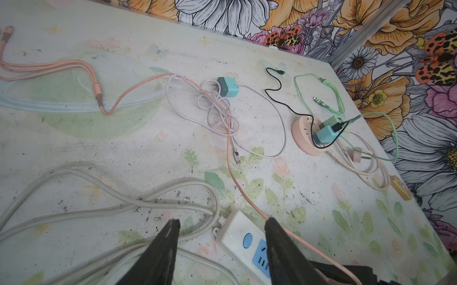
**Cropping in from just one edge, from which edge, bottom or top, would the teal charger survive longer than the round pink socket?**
Bottom.

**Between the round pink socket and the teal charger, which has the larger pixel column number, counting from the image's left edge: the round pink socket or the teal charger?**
The round pink socket.

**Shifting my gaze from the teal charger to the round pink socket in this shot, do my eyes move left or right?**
Right.

